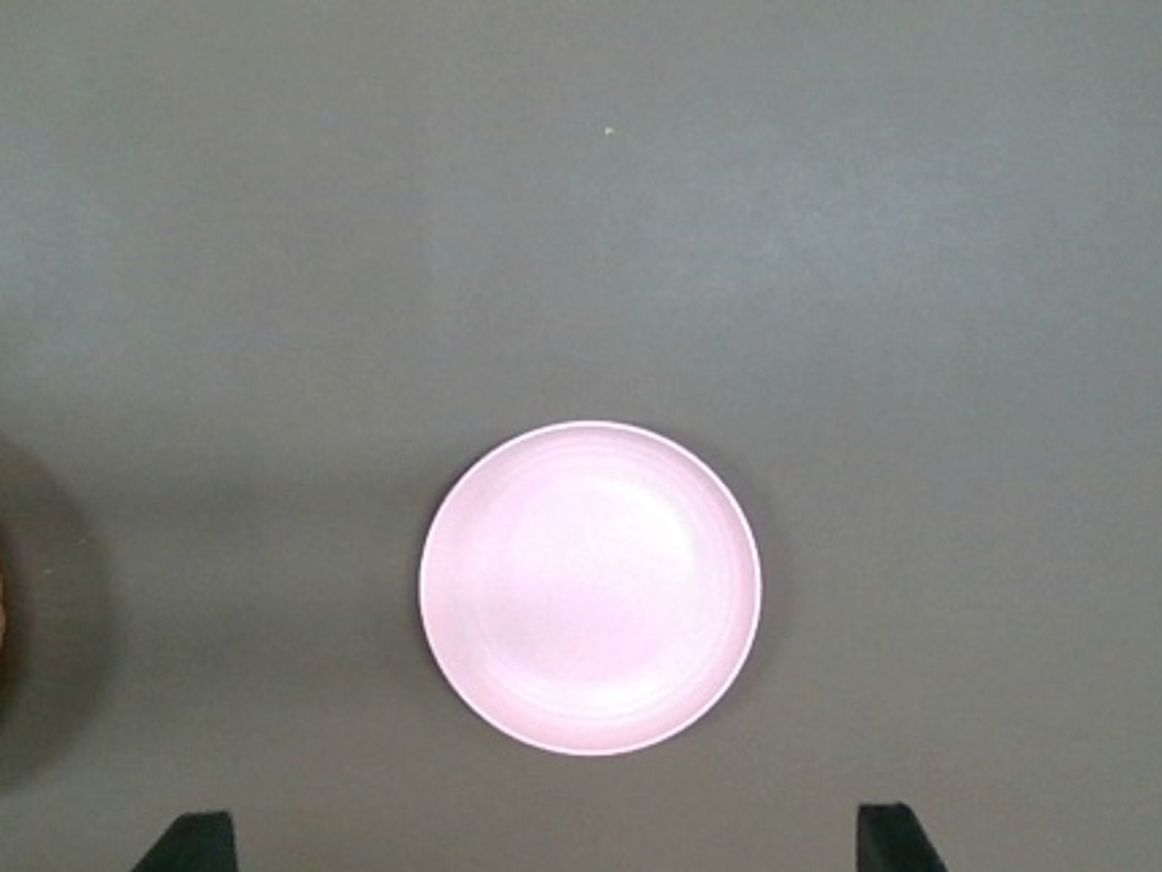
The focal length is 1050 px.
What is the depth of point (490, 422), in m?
0.621
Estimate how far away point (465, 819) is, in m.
0.647
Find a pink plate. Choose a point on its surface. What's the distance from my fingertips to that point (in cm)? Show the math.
Where the fingertips would meet: at (548, 827), depth ≈ 16.4 cm
Pink plate: at (590, 585), depth ≈ 62.4 cm
Forward = object depth − fingertip depth = 62.4 − 16.4 = 46.0 cm
Right of the fingertips ≈ -0.5 cm
Down from the fingertips ≈ 2.4 cm
Straight-line distance = √(forward² + right² + down²) = √(46.0² + (-0.5)² + 2.4²) = 46.1 cm
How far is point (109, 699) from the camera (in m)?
0.640
